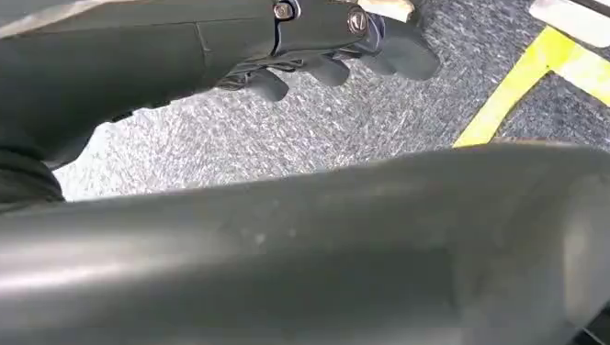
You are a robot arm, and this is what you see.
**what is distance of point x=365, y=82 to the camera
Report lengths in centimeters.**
Depth: 69 cm.

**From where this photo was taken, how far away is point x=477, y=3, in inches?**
Around 22 in.

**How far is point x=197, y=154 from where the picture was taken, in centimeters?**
Approximately 99 cm.

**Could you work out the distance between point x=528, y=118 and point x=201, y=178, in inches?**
Around 29 in, point to point.

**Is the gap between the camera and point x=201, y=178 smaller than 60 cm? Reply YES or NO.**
NO.

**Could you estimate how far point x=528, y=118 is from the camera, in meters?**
Point x=528, y=118 sits about 0.52 m away.

